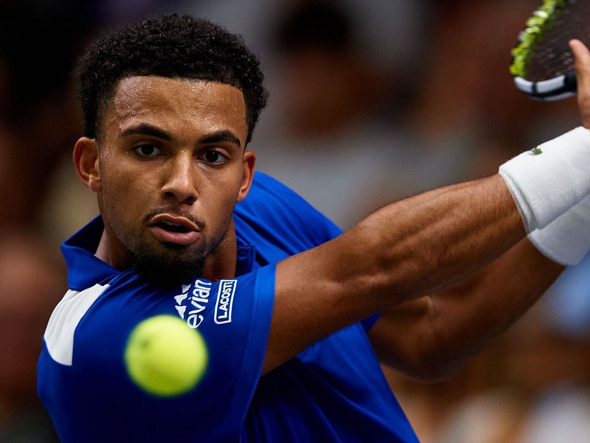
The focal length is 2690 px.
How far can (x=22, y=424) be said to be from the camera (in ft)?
37.0

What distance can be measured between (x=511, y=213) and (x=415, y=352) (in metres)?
1.46

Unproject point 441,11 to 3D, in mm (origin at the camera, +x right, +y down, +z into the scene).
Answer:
(806, -1153, 14772)

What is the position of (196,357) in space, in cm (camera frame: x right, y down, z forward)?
(-21, 29, 565)

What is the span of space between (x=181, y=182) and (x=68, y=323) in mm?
461

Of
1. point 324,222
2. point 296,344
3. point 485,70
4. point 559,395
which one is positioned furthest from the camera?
point 485,70

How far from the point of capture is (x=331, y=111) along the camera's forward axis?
14071mm

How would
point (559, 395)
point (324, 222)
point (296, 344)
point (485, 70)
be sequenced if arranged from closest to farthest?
point (296, 344) → point (324, 222) → point (559, 395) → point (485, 70)

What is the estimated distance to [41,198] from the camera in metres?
14.8

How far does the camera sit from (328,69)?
14.3m

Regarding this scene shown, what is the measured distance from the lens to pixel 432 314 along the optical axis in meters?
7.29

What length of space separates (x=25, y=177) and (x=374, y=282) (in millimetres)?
9305

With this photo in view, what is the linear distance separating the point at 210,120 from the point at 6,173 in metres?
8.94

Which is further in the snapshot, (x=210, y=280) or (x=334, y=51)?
(x=334, y=51)

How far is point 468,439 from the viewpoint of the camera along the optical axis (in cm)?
1079

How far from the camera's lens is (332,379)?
631 cm

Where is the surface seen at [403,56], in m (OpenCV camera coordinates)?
(0.59, -0.90, 14.69)

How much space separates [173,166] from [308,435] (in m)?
0.78

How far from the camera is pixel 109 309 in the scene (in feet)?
19.2

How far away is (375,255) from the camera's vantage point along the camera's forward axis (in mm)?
5753

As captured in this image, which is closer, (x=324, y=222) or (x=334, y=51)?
(x=324, y=222)

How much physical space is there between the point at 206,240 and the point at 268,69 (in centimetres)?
914

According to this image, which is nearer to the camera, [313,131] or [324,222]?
[324,222]
